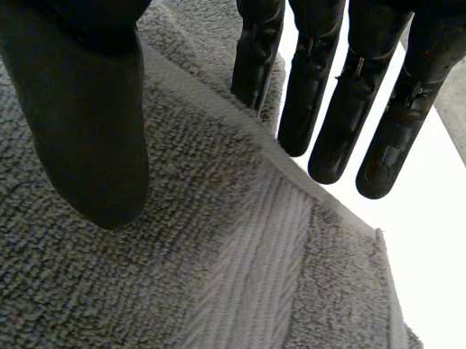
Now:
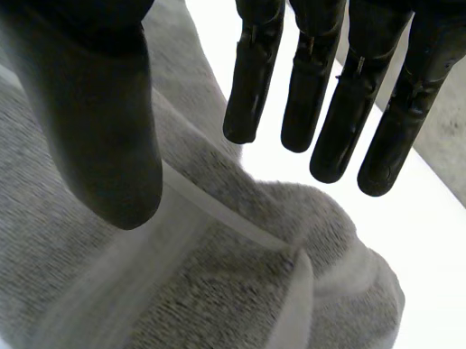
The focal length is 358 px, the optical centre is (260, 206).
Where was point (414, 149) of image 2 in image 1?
[451, 139]
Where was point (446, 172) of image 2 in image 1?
out of view
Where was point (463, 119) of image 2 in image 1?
out of view
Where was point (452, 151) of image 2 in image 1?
out of view
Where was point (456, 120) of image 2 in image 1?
out of view
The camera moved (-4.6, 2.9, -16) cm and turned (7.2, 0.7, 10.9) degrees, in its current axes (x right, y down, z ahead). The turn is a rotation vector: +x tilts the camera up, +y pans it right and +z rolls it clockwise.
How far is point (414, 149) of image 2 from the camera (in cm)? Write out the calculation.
Match in image 1: (451, 139)
Lens distortion: small
Corrected for the turn = (451, 139) rotated by (-7.2, -0.7, -10.9) degrees = (430, 151)
Parallax in x = 430 - 414 = 16 px
Pixels from centre = 430 - 260 = 170 px
Depth = (focal length * move right - pixels from centre * move ahead) / parallax = (358 * (-4.6) - 170 * (-16)) / 16 = (-1646.8 - (-2720)) / 16 = 1073.2 / 16 = 67.1 cm
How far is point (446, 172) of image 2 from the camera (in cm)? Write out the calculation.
Match in image 1: out of view, so can't triangulate
Depth ≈ 63.9 cm
